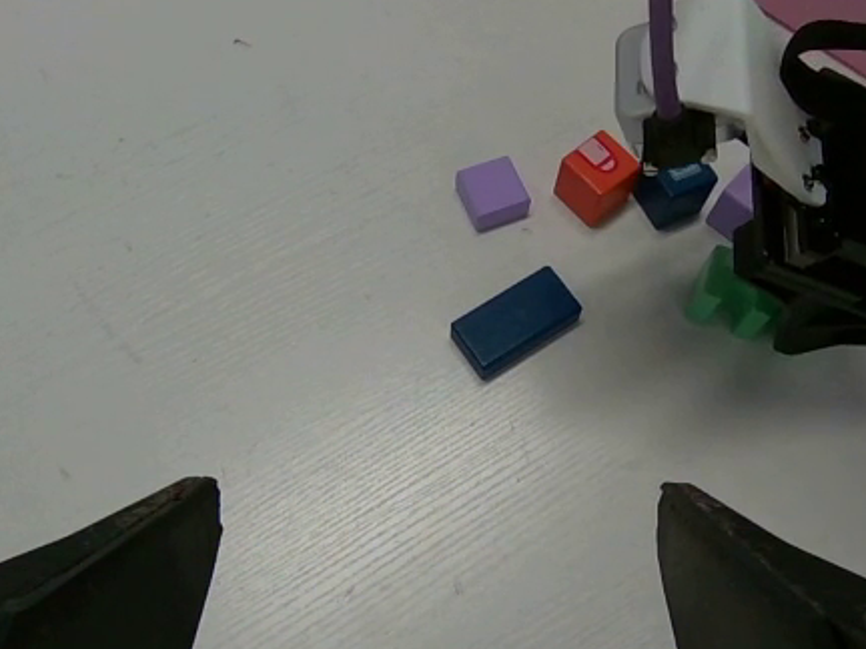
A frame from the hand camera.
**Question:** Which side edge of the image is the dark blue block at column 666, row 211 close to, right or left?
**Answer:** Right.

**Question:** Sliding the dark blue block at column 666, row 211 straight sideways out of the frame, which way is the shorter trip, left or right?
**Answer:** Right.

